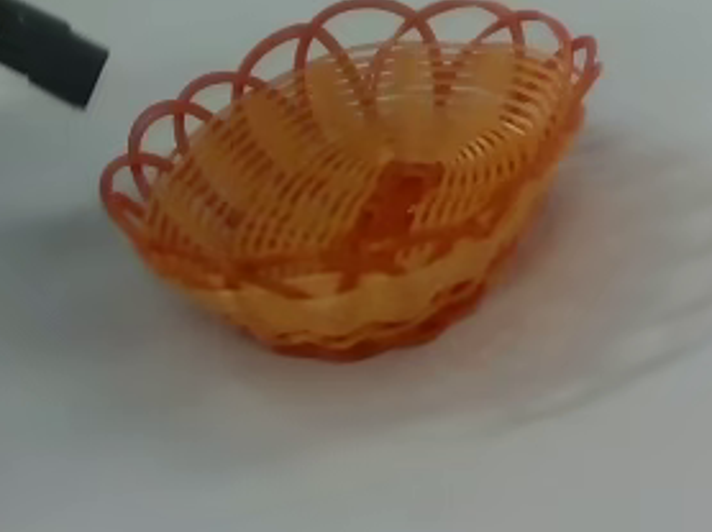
Query: Give me the range from the camera to the surface at x=436, y=484. Report lengths in centimetres. No need to be exact. Just the number.
Result: 36
Query: How far away from the viewer does the surface at x=508, y=190 sit in centimetres? No need to be exact. Just the number.
Result: 40
Query: Does the surface at x=98, y=310 lie beyond 30 cm of the camera? Yes or no?
Result: yes
Query: From the camera's point of view, is the surface at x=262, y=438 more than 60 cm away? Yes or no?
Result: no
Query: Does the camera see the surface at x=272, y=517 from a shorter distance than the surface at x=70, y=236? Yes or no?
Result: yes
Query: If you measured straight from the surface at x=467, y=402 to the surface at x=272, y=517 with a ruler, what would you get in centimetres? No need to be exact. Just the number.
Result: 6
